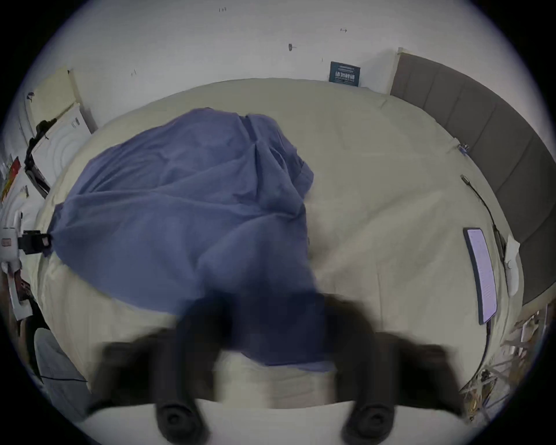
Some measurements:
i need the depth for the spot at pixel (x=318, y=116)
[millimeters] 282 millimeters
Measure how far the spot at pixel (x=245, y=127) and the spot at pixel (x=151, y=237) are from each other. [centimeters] 17.5 centimeters
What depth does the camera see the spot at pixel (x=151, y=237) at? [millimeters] 134 millimeters
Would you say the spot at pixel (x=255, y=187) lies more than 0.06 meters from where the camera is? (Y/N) Y
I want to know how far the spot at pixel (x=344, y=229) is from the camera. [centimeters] 15.2 centimeters
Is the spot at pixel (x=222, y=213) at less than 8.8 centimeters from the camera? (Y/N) N
